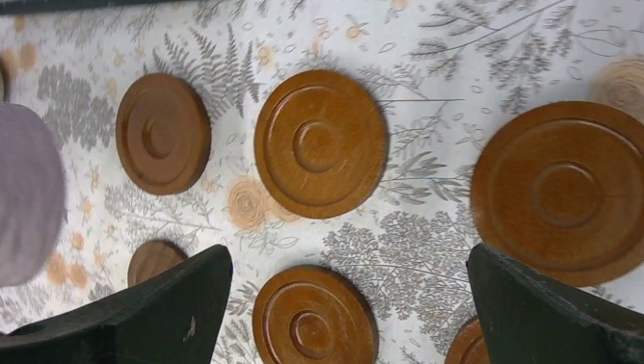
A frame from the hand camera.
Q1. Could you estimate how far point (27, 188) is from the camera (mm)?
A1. 211 mm

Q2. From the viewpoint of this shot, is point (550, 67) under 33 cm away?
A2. Yep

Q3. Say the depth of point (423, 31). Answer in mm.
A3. 280 mm

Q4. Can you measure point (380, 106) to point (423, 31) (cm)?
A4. 5.7 cm

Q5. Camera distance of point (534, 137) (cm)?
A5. 24.1 cm

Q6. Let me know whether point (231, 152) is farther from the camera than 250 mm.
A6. Yep

